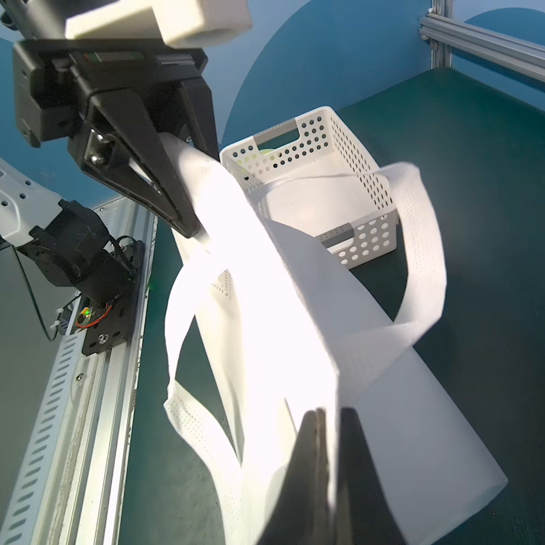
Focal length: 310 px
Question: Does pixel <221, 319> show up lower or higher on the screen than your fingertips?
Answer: Higher

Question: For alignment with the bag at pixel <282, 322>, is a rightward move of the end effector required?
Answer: No

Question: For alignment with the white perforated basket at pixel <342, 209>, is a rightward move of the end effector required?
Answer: Yes

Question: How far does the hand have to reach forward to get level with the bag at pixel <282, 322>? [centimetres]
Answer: About 3.1 centimetres

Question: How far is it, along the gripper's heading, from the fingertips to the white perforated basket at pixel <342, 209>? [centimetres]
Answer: About 40.7 centimetres

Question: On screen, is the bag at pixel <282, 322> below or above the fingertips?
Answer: Above

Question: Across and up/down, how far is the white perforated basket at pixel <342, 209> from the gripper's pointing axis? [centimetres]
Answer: Right by 3.3 centimetres; down by 6.4 centimetres

